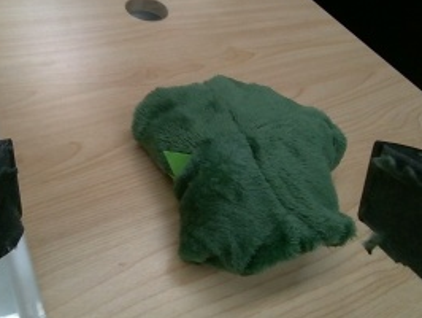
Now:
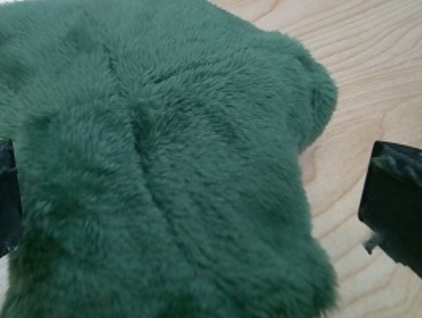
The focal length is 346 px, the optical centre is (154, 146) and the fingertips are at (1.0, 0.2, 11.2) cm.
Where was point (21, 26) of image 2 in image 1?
[182, 98]
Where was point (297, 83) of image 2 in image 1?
[325, 132]
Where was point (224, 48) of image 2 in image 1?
[288, 113]
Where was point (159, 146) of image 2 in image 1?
[264, 156]
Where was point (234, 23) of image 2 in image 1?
[289, 101]
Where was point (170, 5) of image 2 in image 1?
[255, 91]
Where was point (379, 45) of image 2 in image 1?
[370, 119]
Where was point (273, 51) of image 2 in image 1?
[312, 116]
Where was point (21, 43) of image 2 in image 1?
[183, 107]
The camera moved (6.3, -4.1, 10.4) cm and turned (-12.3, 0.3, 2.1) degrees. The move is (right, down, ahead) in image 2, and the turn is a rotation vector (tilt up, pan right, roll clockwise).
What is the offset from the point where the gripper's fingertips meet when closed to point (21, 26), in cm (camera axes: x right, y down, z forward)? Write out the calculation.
Match in image 1: (182, 98)
Lens distortion: small
Corrected for the turn = (182, 98) rotated by (12.3, -0.3, -2.1) degrees = (178, 18)
Parallax in x = 178 - 21 = 157 px
Pixels from centre = 178 - 154 = 24 px
Depth = (focal length · move right - pixels from centre · move ahead) / parallax = (346 · 6.3 - 24 · 10.4) / 157 = (2179.8 - 249.6) / 157 = 1930.2 / 157 = 12.3 cm
Right of the camera = (x - centre x) · depth / focal length = (21 - 154) · 12.3 / 346 = -4.7 cm
Down from the camera = (y - centre y) · depth / focal length = (26 - 146) · 12.3 / 346 = -4.3 cm
From the fingertips = (right, down, depth) - fingertips = (-4.7, -4.3, 12.3) - (1.0, 0.2, 11.2) = (-5.7, -4.5, 1.1) cm
Would the fingertips close on that exact spot? no
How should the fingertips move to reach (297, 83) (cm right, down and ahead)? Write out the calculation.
Match in image 1: (325, 132)
Lens distortion: small
Corrected for the turn = (325, 132) rotated by (12.3, -0.3, -2.1) degrees = (327, 49)
Parallax in y = 49 - 83 = -34 px
Pixels from centre = 49 - 146 = -97 px
Depth = (focal length · move down - pixels from centre · move ahead) / parallax = (346 · (-4.1) - (-97) · 10.4) / (-34) = (-1418.6 - (-1008.8)) / (-34) = -409.8 / (-34) = 12.1 cm
Right of the camera = (x - centre x) · depth / focal length = (297 - 154) · 12.1 / 346 = 5.0 cm
Down from the camera = (y - centre y) · depth / focal length = (83 - 146) · 12.1 / 346 = -2.2 cm
From the fingertips = (right, down, depth) - fingertips = (5.0, -2.2, 12.1) - (1.0, 0.2, 11.2) = (4.0, -2.4, 0.9) cm
Would the fingertips close on that exact spot? no
